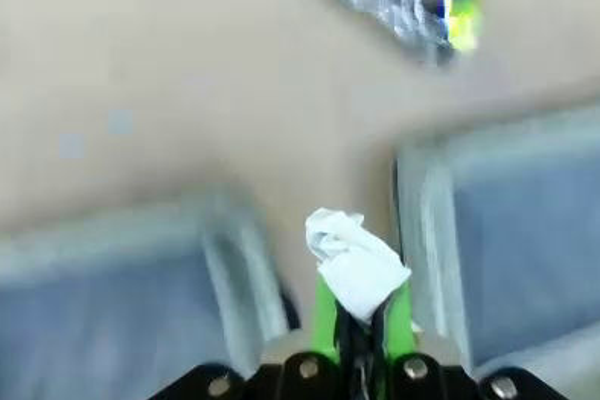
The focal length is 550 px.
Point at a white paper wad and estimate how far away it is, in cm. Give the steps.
Location: (357, 257)
Edge pixels: (325, 281), (374, 236)
Size in the image = √((374 - 325)² + (281 - 236)²) = 67 px
Real size ≈ 1.7 cm
Depth = focal length × real size / size in the image = 550 × 1.7 / 67 = 14.0 cm
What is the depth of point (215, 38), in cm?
33.2
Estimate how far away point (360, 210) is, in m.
0.360
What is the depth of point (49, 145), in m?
0.325
